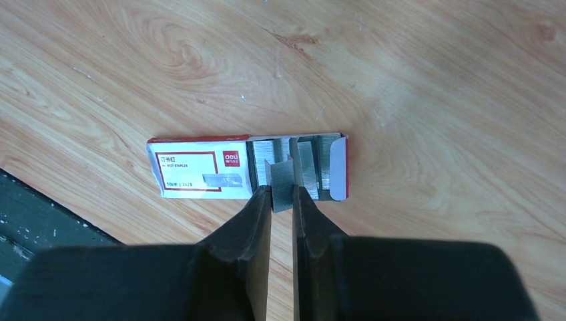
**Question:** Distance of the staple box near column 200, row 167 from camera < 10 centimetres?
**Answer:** no

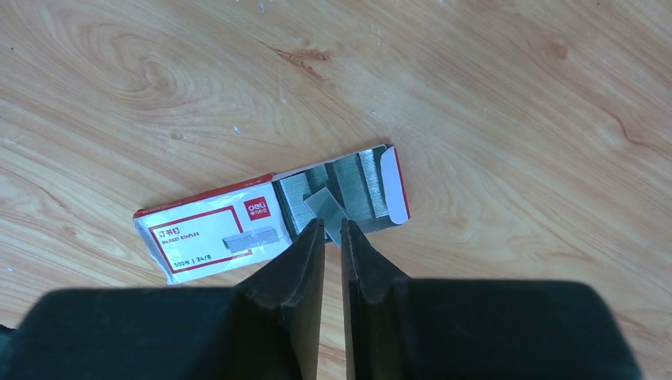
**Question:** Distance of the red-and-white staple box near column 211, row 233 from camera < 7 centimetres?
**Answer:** no

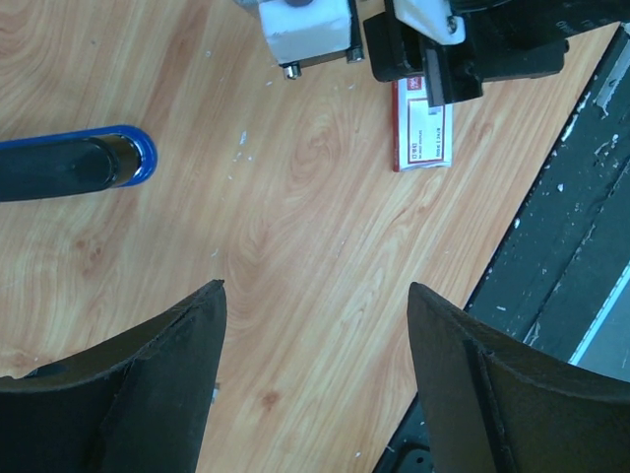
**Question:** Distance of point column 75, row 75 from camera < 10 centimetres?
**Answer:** no

